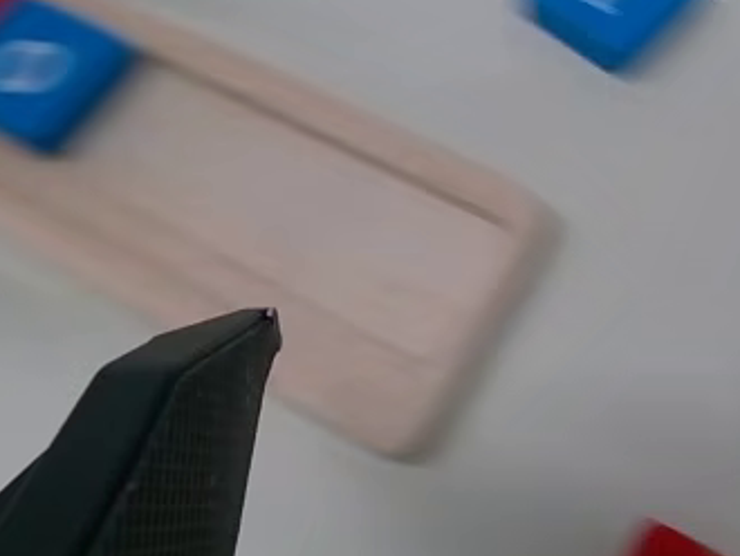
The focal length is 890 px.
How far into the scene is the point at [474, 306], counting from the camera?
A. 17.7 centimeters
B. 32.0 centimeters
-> A. 17.7 centimeters
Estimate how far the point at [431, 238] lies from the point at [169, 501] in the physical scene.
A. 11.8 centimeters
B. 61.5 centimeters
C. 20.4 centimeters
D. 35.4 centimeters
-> A. 11.8 centimeters
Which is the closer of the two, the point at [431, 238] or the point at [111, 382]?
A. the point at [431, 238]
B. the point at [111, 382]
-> B. the point at [111, 382]
